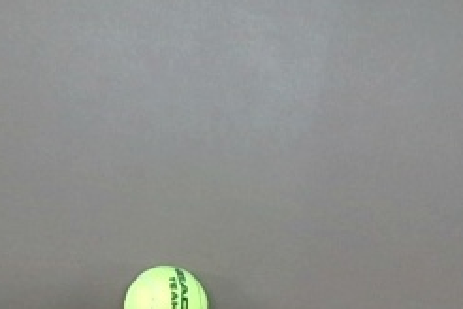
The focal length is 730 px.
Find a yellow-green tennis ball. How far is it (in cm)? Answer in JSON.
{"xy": [166, 300], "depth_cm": 55.5}
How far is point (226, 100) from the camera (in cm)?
59.8
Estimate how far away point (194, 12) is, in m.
0.592
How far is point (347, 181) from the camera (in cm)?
60.3
